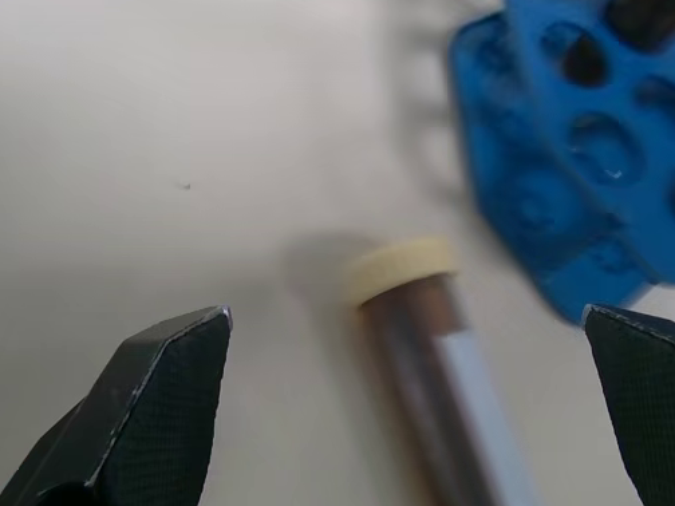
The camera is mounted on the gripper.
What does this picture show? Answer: It shows a gripper's two dark fingers over a pale surface with a capped brown tube and a blue object with round holes.
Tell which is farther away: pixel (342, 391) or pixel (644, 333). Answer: Pixel (342, 391).
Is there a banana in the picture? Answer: No, there is no banana in the picture.
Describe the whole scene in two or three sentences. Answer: A dark brown tube with a cream-coloured cap and a pale label lies on a light, plain surface. A blue object with round holes is in the upper right, partly out of view. Two dark gripper fingers reach in from the lower left and the right edge, and the picture is a bit blurry.
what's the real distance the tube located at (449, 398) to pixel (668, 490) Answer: 7.7 cm.
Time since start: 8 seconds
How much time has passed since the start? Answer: 8 seconds have passed since the start.
